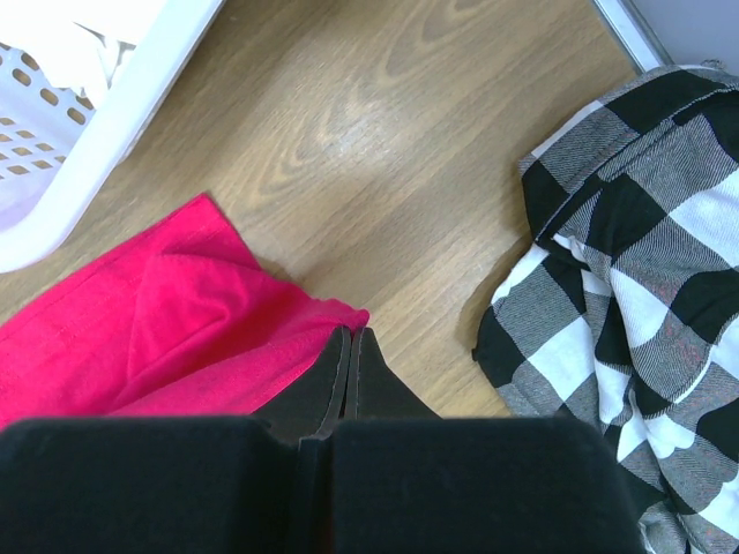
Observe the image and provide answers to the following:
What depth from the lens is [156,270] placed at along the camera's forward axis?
0.828ft

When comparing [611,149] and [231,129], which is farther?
[231,129]

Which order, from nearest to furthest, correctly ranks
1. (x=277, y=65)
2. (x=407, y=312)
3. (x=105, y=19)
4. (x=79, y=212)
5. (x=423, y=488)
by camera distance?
(x=423, y=488), (x=79, y=212), (x=105, y=19), (x=277, y=65), (x=407, y=312)

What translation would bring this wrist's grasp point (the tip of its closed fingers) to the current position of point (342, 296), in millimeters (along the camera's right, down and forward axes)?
(-12, -10, 122)

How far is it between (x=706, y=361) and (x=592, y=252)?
89 millimetres

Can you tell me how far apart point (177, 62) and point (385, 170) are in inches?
5.09

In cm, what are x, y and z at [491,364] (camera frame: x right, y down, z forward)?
(6.8, 4.8, 25.9)

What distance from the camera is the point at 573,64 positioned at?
0.250 metres

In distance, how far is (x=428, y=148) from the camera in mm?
256

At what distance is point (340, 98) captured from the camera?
0.249 metres

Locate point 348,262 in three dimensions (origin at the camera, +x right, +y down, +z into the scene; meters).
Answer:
(-0.014, -0.010, 0.267)

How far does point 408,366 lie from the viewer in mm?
282

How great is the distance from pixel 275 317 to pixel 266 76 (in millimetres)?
132

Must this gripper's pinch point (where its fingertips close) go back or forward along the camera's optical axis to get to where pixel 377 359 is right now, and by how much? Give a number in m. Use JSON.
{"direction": "back", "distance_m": 0.036}

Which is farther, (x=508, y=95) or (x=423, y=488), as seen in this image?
(x=508, y=95)

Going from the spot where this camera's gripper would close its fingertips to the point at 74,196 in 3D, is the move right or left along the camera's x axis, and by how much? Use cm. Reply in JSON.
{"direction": "left", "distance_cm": 9.6}

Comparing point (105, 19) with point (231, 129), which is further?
point (231, 129)

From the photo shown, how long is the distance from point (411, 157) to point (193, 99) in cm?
12.4

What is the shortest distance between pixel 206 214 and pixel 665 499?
325 millimetres

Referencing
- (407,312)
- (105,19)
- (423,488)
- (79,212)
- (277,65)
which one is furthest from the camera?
(407,312)

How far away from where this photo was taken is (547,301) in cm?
26.0

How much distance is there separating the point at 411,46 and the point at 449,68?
24 mm

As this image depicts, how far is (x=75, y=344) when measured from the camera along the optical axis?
26.7cm

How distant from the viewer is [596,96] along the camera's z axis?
254mm

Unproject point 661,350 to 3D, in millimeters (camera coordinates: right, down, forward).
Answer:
(149, 37, 232)

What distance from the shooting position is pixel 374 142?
254mm

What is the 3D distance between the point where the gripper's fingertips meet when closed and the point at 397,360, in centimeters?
13.7
